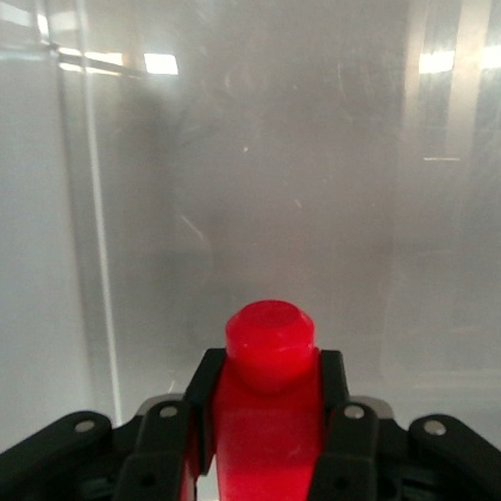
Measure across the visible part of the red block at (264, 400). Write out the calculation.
Real size ≈ 3.0 cm
Edges: (213, 400), (321, 400)
Apparent size = 321 − 213 = 108 px
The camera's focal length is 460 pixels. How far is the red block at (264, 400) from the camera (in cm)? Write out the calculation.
Distance from the camera = focal length × real size ÷ apparent size = 460 × 3.0 ÷ 108 = 12.8 cm
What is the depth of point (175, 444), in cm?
10.3
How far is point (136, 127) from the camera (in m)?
0.189
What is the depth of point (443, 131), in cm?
19.2
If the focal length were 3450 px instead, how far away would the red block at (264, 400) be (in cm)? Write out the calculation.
Distance from the camera = focal length × real size ÷ apparent size = 3450 × 3.0 ÷ 108 = 95.8 cm
